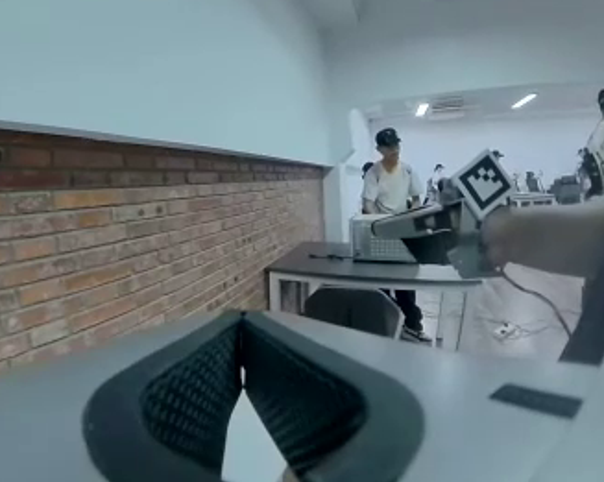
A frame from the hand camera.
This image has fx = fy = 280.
How much farther the surface at (222, 122) is than the surface at (76, 314) from the camera: 0.388 m.
Of the surface at (392, 2) and the surface at (222, 12), nearest the camera position is the surface at (222, 12).
By my estimate, the surface at (326, 392) is 0.080 m from the camera.
In camera coordinates, the surface at (56, 220) has a depth of 0.545 m.
The z-distance from the camera to the surface at (320, 205) is 3.078 m.
Taking depth into account, the surface at (320, 205) and the surface at (76, 314) are 2.654 m apart.
